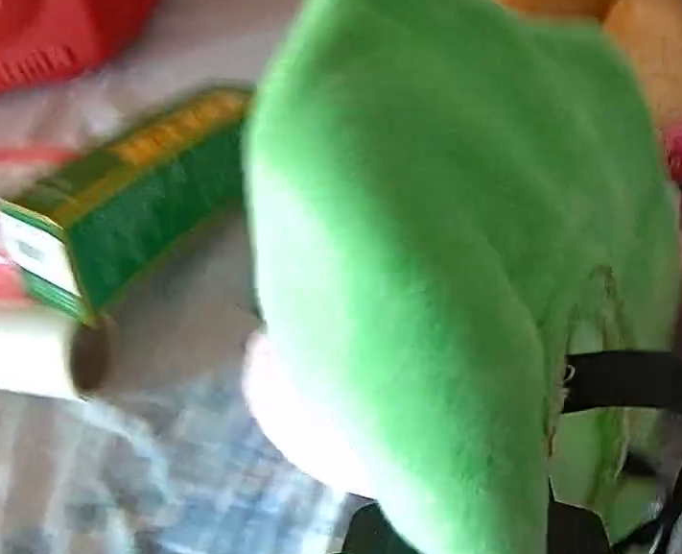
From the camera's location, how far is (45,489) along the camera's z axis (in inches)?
9.42

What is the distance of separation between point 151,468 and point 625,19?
31.7 centimetres

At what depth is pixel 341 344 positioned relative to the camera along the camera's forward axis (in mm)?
77

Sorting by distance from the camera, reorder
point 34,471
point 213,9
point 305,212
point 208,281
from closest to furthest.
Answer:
point 305,212
point 34,471
point 208,281
point 213,9

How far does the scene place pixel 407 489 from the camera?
0.239 feet

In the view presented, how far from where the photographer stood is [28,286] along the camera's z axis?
248 mm

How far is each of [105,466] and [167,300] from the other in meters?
0.090

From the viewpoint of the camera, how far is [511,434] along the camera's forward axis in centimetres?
7.1

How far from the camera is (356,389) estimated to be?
76mm

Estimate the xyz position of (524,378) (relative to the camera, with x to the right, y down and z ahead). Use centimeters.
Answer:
(2.4, 1.3, 7.4)

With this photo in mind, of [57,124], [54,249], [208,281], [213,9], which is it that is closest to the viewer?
[54,249]

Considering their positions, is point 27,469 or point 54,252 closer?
point 54,252

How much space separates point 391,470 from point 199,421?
0.194 metres

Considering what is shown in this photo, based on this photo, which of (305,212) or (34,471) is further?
(34,471)

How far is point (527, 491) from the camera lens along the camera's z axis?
0.070 m

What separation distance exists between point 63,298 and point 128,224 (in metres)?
0.043

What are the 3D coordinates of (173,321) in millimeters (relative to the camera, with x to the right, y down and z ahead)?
(-85, 21, 287)

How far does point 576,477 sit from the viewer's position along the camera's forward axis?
4.29 inches

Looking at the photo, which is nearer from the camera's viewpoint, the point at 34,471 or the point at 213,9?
the point at 34,471

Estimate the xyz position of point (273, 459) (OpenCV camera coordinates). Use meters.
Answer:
(-0.030, 0.075, 0.237)

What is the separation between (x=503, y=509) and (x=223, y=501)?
7.25 inches

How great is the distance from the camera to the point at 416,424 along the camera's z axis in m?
0.072

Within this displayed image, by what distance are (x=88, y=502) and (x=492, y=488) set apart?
224 millimetres
